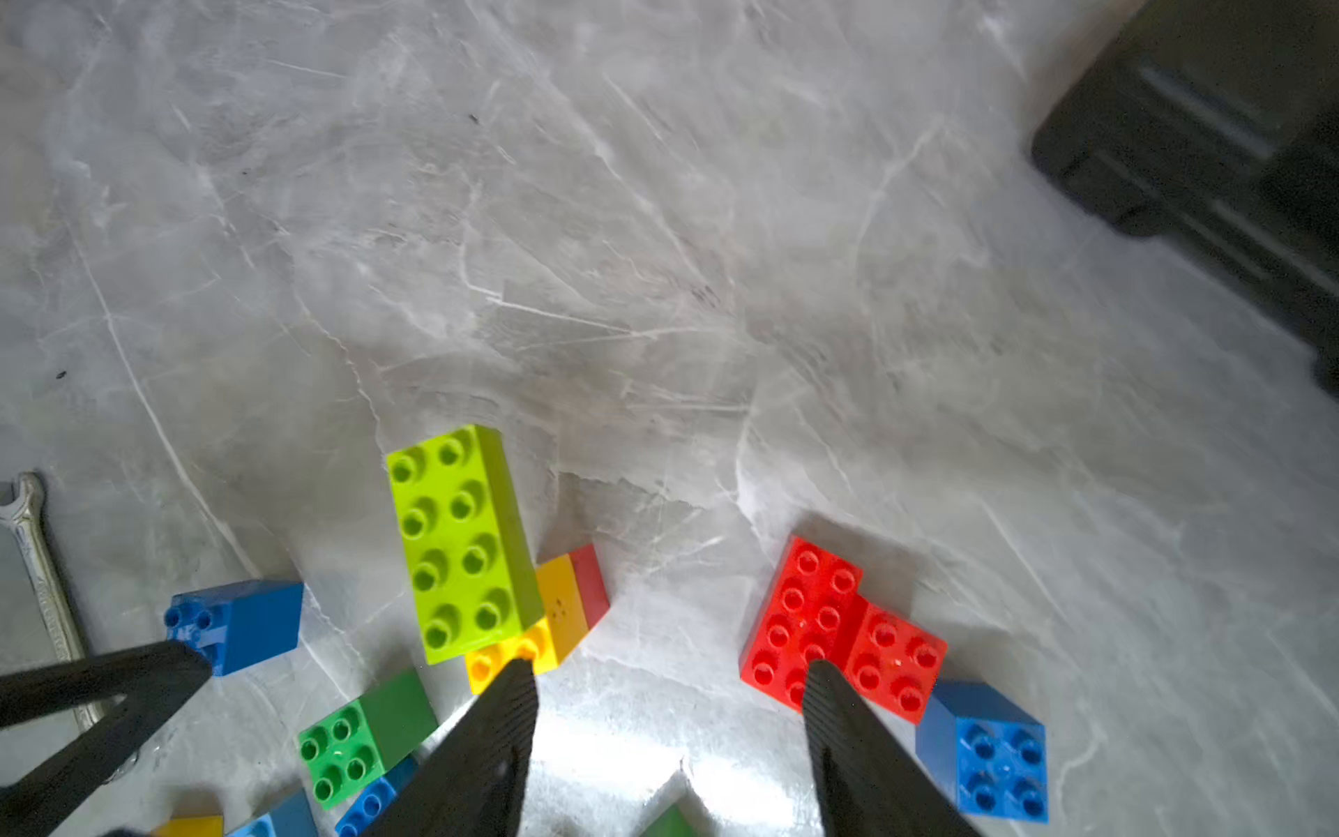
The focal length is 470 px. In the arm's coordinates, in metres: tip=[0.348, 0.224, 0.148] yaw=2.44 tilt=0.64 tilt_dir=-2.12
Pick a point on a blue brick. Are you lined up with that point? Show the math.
Blue brick: at (978, 739)
Where the gripper would land if it went straight down: (701, 579)
Offset right in the image ~ 0.103 m
Offset up in the image ~ -0.046 m
Image right, in the arm's axes = (cos(yaw), sin(yaw)) = (cos(2.44), sin(2.44)) = (-0.764, 0.645)
Image up, in the arm's axes = (-sin(yaw), cos(yaw)) = (-0.645, -0.764)
Move = offset right * image right + offset up * image up = 0.103 * (-0.764, 0.645) + (-0.046) * (-0.645, -0.764) = (-0.049, 0.102) m
New position = tip + move = (0.348, 0.224) + (-0.049, 0.102) = (0.299, 0.326) m
Length of the move = sqrt((-0.049)**2 + 0.102**2) = 0.113 m
Lined up (within 0.02 m)? 0.113 >= 0.02, so no
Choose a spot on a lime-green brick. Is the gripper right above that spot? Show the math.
Lime-green brick: at (467, 553)
Where the gripper would land if it went straight down: (701, 579)
Offset right in the image ~ -0.067 m
Offset up in the image ~ 0.019 m
Image right, in the arm's axes = (cos(yaw), sin(yaw)) = (cos(2.44), sin(2.44)) = (-0.764, 0.645)
Image up, in the arm's axes = (-sin(yaw), cos(yaw)) = (-0.645, -0.764)
Move = offset right * image right + offset up * image up = -0.067 * (-0.764, 0.645) + 0.019 * (-0.645, -0.764) = (0.039, -0.058) m
New position = tip + move = (0.348, 0.224) + (0.039, -0.058) = (0.387, 0.166) m
Length of the move = sqrt(0.039**2 + (-0.058)**2) = 0.070 m
Lined up (within 0.02 m)? 0.070 >= 0.02, so no
